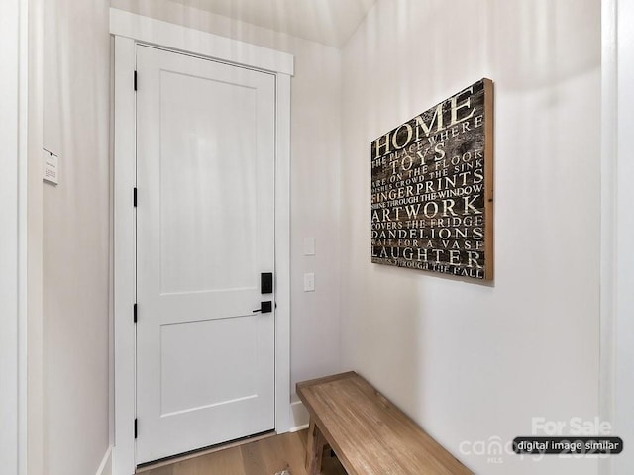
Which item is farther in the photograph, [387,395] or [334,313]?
[334,313]

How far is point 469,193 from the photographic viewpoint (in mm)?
1096

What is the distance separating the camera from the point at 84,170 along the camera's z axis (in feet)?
4.39

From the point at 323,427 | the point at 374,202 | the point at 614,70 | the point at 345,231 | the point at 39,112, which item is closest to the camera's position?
the point at 614,70

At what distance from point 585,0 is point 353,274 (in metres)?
1.60

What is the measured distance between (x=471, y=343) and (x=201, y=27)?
224cm

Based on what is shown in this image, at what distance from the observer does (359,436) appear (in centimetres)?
132

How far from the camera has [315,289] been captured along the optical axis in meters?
2.13

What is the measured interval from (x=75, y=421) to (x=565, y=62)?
2.18 m

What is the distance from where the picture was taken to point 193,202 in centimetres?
179

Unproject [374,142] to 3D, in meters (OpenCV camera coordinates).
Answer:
(0.34, -0.56, 1.73)

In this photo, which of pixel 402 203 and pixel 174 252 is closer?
pixel 402 203

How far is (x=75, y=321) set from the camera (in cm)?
124

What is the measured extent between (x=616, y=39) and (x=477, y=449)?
131cm

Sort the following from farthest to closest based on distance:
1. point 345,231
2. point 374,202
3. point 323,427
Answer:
point 345,231, point 374,202, point 323,427

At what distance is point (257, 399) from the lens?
6.39 feet

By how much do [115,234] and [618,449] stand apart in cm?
204

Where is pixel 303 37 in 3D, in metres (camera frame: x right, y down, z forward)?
(-0.09, -1.39, 2.05)

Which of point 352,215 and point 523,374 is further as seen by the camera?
point 352,215

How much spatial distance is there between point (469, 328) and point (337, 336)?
121 centimetres

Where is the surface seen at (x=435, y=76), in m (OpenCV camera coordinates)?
(0.52, -0.71, 1.31)

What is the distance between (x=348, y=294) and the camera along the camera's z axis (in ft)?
6.88

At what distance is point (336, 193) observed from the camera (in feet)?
7.13
